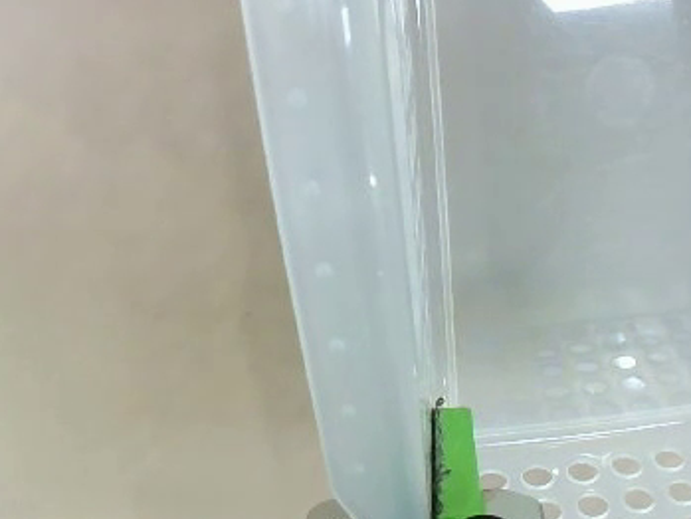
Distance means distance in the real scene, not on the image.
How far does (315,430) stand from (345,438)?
12.4 cm

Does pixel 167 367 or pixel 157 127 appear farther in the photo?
pixel 167 367

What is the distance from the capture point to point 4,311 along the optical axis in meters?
0.199

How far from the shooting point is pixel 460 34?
0.149m

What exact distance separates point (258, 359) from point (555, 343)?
81mm

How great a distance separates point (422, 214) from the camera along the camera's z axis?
166 millimetres

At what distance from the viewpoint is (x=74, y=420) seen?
217 mm

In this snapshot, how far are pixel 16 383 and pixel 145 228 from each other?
78 mm

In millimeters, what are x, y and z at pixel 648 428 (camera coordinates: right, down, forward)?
(90, 51, 197)

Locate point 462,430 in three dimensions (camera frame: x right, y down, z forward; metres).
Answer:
(0.021, 0.031, 0.126)

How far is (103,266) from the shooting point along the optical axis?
0.187 meters

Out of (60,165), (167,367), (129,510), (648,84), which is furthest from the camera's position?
(129,510)

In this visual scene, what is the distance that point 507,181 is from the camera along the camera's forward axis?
16.4 cm

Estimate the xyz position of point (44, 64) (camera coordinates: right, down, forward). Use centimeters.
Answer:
(-7.5, -4.7, 16.1)

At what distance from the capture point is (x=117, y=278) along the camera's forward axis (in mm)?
189

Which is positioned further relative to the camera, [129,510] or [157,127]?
[129,510]

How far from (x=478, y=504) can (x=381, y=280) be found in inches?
1.90

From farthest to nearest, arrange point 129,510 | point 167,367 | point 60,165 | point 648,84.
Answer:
1. point 129,510
2. point 167,367
3. point 60,165
4. point 648,84

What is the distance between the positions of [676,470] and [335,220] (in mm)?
157

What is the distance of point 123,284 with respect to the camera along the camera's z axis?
0.622ft

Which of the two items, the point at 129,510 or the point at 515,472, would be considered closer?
the point at 515,472

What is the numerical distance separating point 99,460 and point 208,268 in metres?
0.089

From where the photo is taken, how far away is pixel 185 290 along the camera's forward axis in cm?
18.8
